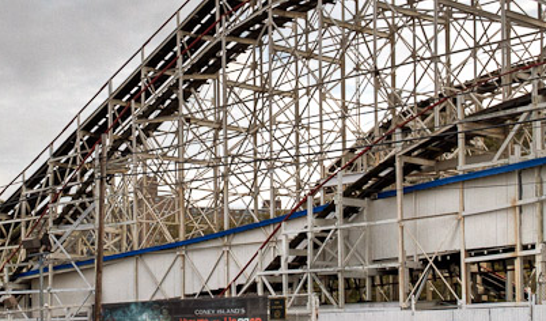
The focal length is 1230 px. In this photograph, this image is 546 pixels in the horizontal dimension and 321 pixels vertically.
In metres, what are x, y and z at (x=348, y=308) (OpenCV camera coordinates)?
(1.72, 3.37, 28.74)

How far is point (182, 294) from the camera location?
39.2 meters

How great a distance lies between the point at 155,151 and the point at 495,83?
1595 centimetres

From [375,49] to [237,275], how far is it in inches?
319

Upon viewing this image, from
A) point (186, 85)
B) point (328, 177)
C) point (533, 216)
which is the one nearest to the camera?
point (533, 216)

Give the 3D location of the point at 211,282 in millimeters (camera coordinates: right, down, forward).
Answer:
(-1943, 3788, 38727)

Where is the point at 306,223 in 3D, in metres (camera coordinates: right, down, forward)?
(0.92, 1.76, 34.80)

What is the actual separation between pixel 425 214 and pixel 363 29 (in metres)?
9.15

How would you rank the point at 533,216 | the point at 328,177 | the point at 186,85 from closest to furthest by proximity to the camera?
the point at 533,216, the point at 328,177, the point at 186,85

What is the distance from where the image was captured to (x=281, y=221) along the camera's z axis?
35291mm

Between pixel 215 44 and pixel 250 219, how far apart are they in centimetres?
836

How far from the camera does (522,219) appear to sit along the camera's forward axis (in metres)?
29.8

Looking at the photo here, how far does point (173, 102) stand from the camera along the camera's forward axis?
4707cm

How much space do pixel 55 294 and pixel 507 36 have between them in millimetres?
21220

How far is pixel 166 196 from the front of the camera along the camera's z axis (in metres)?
46.7

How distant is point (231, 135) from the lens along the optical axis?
141 ft

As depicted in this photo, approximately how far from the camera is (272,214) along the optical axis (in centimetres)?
3929

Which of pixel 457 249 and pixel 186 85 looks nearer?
pixel 457 249

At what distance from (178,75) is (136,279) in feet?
24.8

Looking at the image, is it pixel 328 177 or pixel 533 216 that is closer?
pixel 533 216

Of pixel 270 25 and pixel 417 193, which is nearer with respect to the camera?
pixel 417 193

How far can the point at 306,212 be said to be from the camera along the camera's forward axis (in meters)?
34.9

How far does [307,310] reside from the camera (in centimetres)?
2845
